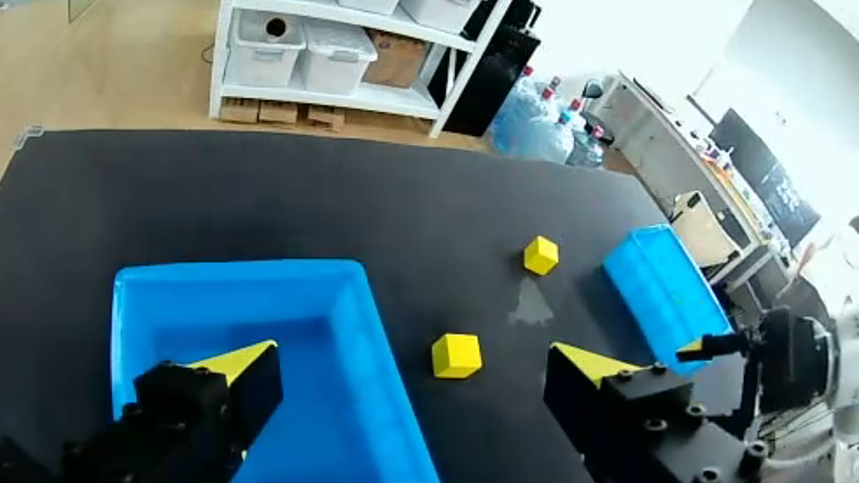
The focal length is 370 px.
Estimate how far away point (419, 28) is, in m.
1.390
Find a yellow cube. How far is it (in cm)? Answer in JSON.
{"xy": [455, 354], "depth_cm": 28.3}
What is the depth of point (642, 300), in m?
0.432
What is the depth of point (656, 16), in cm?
231.5
